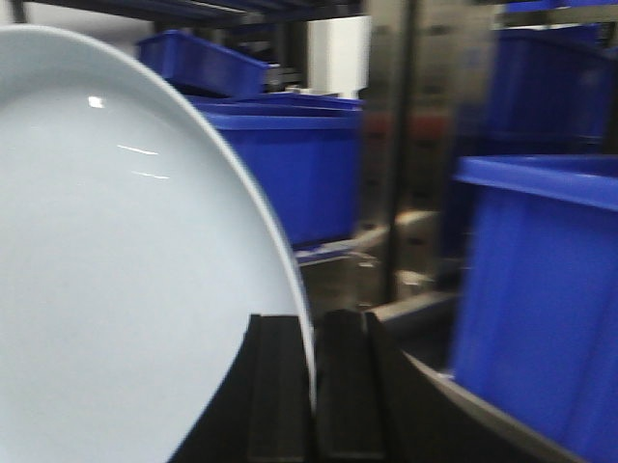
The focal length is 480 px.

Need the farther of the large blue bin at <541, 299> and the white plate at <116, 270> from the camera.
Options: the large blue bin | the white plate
the large blue bin
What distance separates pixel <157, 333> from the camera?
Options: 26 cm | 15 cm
15 cm
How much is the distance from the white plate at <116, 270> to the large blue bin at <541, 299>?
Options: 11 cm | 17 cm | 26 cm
26 cm
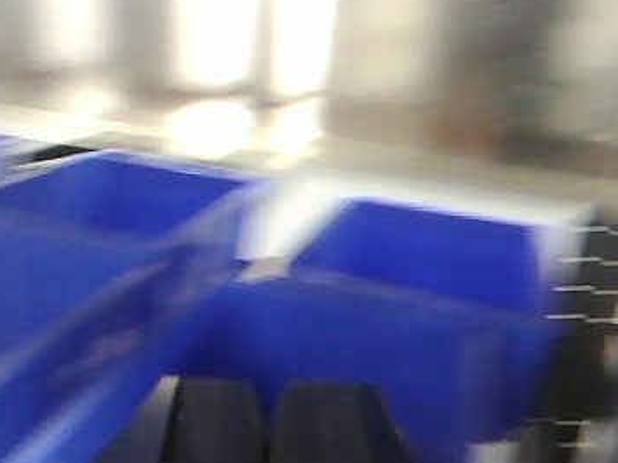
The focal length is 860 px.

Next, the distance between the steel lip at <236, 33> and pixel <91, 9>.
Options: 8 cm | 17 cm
8 cm
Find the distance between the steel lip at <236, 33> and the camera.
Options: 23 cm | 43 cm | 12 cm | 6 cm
43 cm
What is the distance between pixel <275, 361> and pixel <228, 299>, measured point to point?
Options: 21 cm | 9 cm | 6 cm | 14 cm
9 cm
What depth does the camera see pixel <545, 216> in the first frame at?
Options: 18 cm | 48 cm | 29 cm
29 cm
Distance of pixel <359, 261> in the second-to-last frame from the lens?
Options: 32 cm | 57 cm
57 cm
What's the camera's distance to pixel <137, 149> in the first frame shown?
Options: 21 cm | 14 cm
14 cm
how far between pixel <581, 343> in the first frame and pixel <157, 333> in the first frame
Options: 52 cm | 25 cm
25 cm
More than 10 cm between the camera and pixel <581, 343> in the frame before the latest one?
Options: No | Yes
Yes
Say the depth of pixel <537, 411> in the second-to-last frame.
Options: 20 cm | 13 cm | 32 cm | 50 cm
32 cm
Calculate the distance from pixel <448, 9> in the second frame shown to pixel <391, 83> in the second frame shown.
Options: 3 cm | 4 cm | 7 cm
4 cm
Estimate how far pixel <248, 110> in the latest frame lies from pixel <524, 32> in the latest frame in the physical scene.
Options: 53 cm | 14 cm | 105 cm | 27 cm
14 cm
